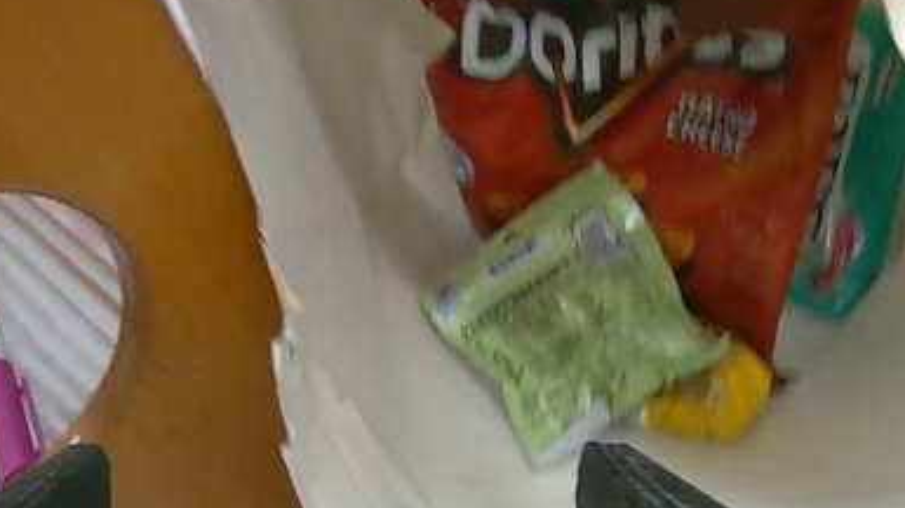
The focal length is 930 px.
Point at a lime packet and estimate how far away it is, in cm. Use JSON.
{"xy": [570, 306], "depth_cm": 34.5}
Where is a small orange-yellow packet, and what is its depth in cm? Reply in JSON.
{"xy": [711, 393], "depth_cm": 32.6}
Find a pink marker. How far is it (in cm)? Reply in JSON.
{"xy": [3, 410], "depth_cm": 26.7}
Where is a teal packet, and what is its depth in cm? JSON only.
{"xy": [863, 165], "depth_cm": 37.9}
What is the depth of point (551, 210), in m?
0.361
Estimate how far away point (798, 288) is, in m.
0.393
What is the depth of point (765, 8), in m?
0.278
